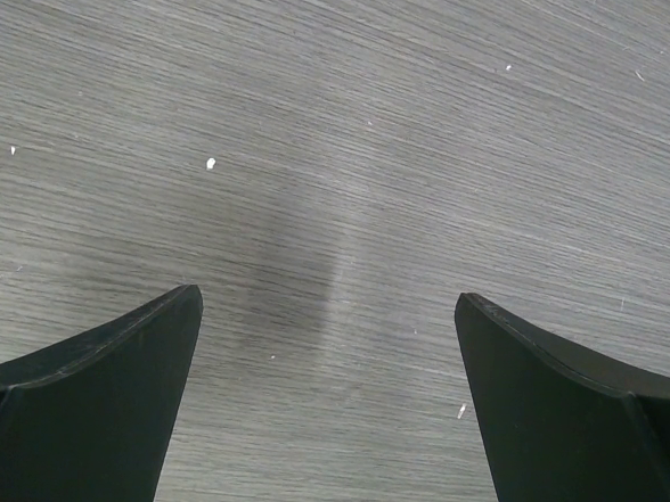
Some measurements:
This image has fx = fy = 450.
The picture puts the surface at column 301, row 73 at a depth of 21.8 centimetres.
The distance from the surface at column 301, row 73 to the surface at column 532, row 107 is 13.5 centimetres.
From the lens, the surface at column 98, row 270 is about 19.6 centimetres away.
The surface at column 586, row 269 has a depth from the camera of 26.7 centimetres.
